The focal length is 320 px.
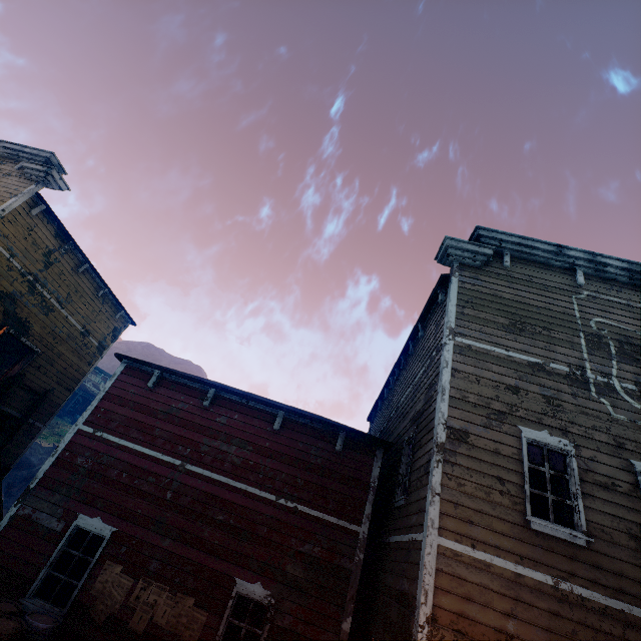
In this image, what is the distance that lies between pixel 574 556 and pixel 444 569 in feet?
7.00

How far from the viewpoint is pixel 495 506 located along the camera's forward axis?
5.43 m

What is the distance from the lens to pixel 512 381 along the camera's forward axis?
22.3ft

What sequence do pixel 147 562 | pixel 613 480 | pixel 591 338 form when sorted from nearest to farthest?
1. pixel 613 480
2. pixel 147 562
3. pixel 591 338

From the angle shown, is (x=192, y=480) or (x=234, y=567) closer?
(x=234, y=567)

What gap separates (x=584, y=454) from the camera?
19.7ft

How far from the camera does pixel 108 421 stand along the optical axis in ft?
28.7

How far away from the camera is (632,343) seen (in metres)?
7.53

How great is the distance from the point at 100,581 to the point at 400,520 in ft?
21.3

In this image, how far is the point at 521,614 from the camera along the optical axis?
463 cm

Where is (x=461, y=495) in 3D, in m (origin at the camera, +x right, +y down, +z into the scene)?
(2.41, 3.00, 5.50)

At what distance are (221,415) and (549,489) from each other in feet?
24.9

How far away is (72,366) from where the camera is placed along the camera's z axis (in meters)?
14.8

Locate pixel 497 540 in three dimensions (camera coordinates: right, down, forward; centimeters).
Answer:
(284, 353, 514)

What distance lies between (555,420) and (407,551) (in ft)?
12.6

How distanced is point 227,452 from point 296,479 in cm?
194

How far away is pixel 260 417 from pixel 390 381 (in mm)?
6702

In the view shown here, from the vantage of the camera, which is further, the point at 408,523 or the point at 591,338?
the point at 591,338

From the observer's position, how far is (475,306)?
793cm

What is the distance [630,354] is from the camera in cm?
736

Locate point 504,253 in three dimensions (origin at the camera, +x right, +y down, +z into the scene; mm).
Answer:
(5161, -1870, 9000)

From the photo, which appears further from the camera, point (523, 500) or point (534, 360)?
point (534, 360)

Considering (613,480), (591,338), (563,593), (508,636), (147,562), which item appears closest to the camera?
(508,636)
